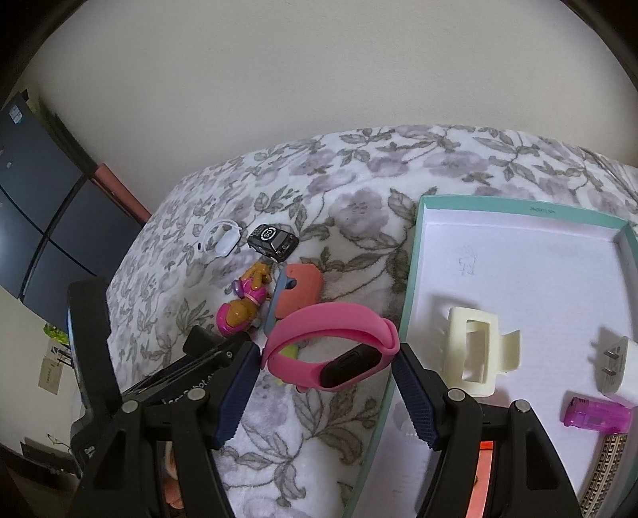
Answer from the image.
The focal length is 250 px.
Operator: For a two-finger grasp, how wide is the pink wristband in cm?
Robot: 5.9 cm
Operator: Please tell me the depth of the pink wristband as seen from the camera. I need it in cm.
Robot: 9.6 cm
